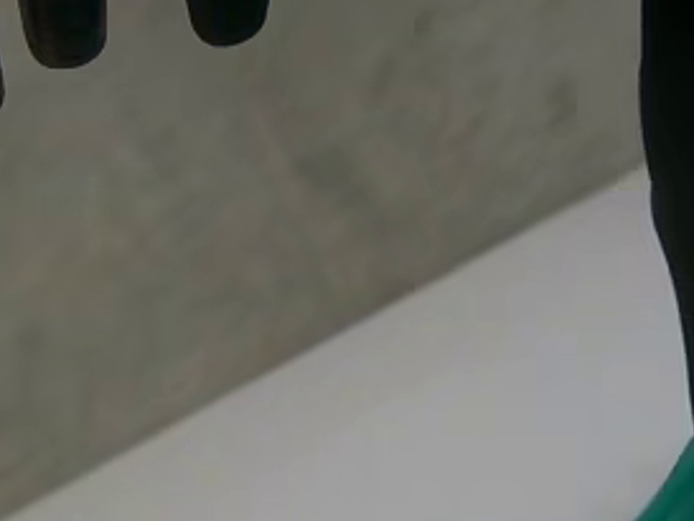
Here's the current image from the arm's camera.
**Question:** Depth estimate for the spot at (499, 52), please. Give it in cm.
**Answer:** The range from the camera to the spot at (499, 52) is 75.1 centimeters.

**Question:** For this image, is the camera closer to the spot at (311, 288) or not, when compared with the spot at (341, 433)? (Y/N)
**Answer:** N.

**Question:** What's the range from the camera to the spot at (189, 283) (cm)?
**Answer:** The range from the camera to the spot at (189, 283) is 69.4 centimeters.

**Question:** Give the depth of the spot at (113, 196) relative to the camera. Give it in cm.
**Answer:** The camera's distance to the spot at (113, 196) comes out to 67.4 centimeters.

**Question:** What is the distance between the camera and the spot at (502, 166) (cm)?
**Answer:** From the viewpoint of this photo, the spot at (502, 166) is 75.9 centimeters away.

